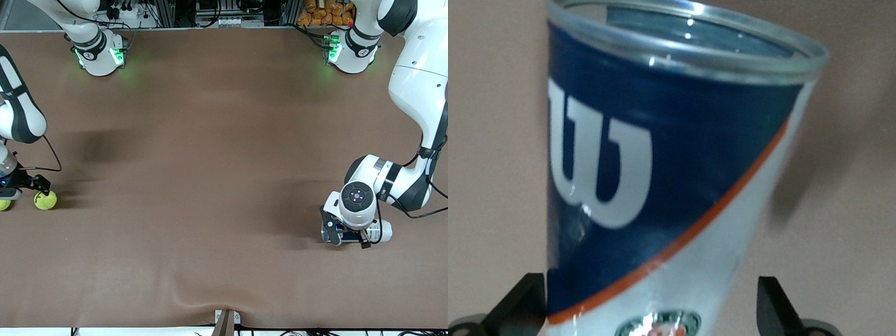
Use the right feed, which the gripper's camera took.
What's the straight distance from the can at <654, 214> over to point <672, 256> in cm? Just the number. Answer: 1.6
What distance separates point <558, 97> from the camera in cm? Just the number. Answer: 9.5
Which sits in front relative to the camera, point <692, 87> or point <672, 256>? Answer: point <692, 87>
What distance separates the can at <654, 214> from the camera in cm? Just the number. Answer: 9.7
